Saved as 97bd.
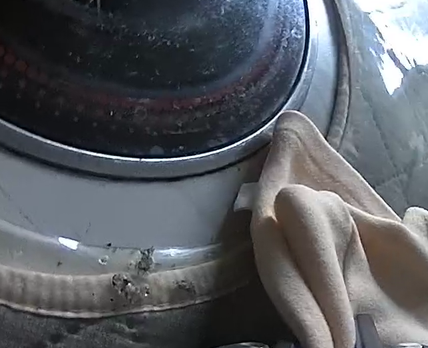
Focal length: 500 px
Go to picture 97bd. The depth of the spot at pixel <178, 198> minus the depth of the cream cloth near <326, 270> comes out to 1 inch.
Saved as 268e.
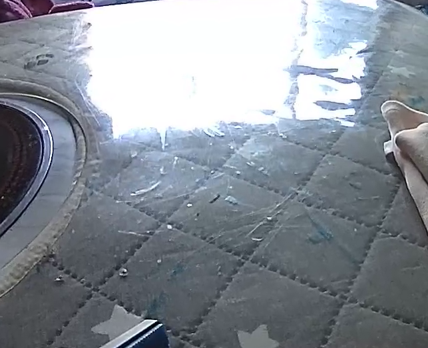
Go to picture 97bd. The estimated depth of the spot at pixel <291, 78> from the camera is 9 inches.
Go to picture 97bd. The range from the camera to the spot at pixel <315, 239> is 6 inches.
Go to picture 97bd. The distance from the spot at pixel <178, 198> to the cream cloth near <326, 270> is 2 inches.
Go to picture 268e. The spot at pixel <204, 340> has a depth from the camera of 8 inches.
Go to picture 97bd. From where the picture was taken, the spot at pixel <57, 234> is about 5 inches away.
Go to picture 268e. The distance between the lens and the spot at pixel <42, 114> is 15 inches.
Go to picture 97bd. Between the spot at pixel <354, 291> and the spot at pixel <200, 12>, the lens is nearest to the spot at pixel <354, 291>.
